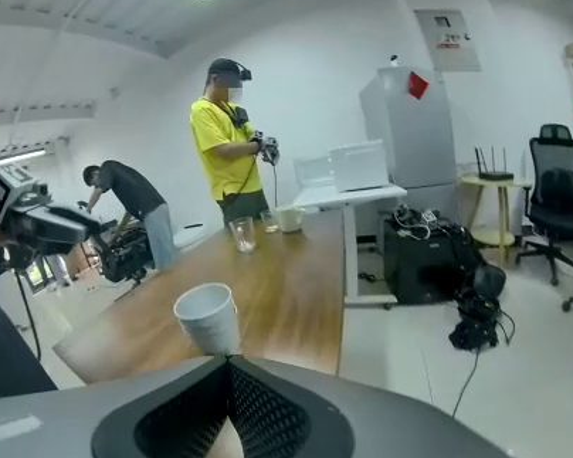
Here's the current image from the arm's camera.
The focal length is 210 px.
Query: Quick sanity check: the surface at <118, 346> more than 0.14 m out from the camera? Answer in JSON.
Result: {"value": true}
Query: depth of the surface at <281, 193>
Use m. Answer in JSON.
Result: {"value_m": 2.38}
Query: How far into the scene is the surface at <85, 264>, counting from the camera? Use m. Answer in JSON.
Result: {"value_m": 3.17}
Query: Please determine how far apart the surface at <251, 325> and the surface at <383, 118> are. Use m. Answer in JSON.
Result: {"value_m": 1.70}
Query: So how far away from us is the surface at <75, 295> in this picture? Use m. Answer in JSON.
Result: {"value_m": 2.06}
Query: For my depth test, please say which of the surface at <383, 118> and the surface at <61, 199> is the farther object. Answer in JSON.
Result: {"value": "surface at <61, 199>"}
